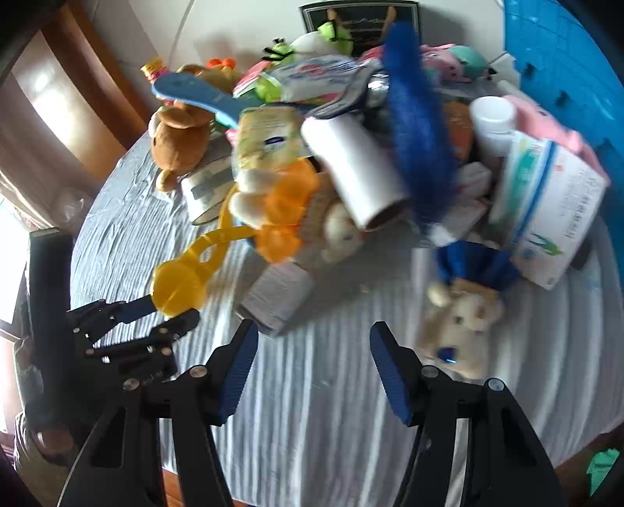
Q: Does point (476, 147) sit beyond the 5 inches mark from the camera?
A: yep
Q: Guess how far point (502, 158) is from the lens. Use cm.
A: 14.6
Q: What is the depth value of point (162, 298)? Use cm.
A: 17.8
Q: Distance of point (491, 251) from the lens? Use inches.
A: 5.6
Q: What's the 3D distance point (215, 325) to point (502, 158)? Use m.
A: 0.306
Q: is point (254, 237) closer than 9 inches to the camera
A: yep
